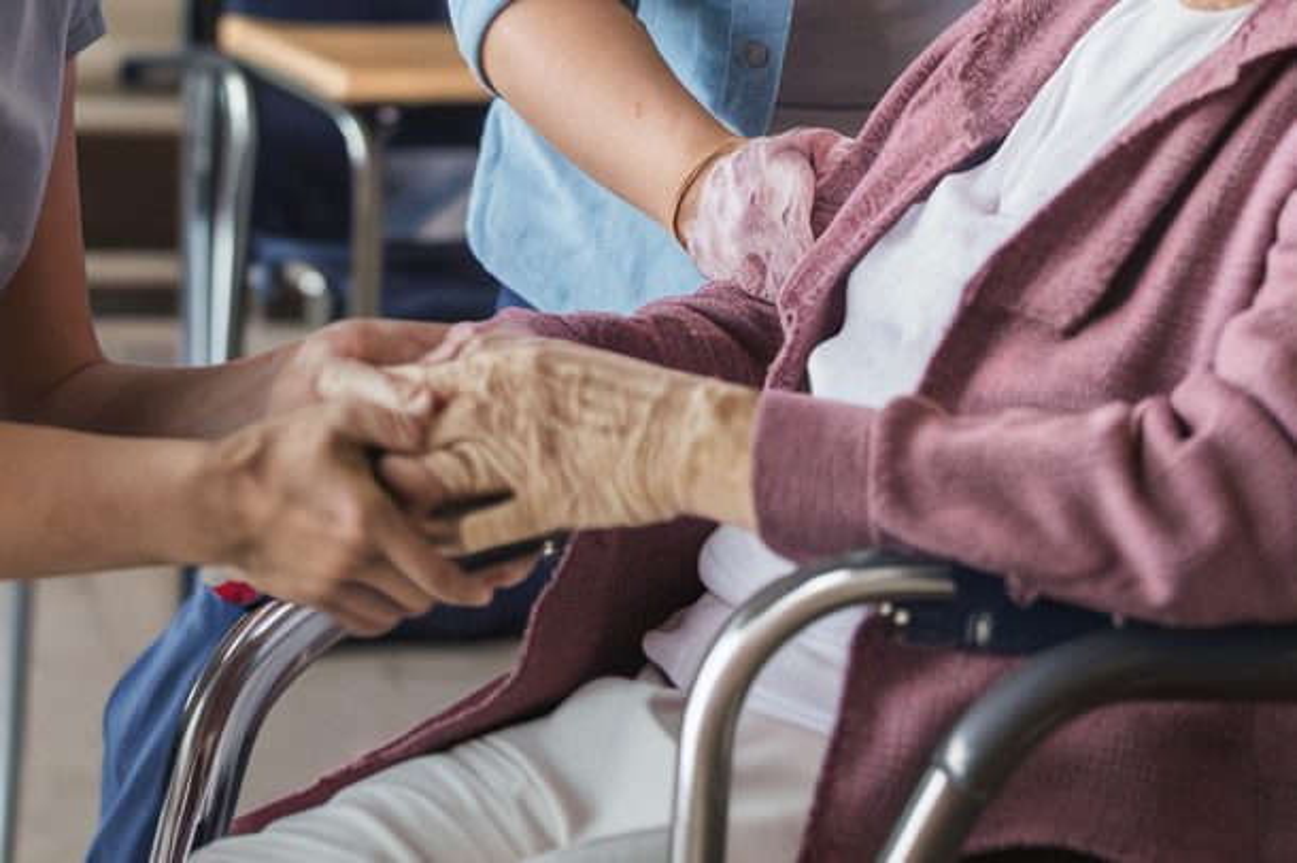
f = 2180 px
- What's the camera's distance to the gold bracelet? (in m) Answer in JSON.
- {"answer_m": 1.105}
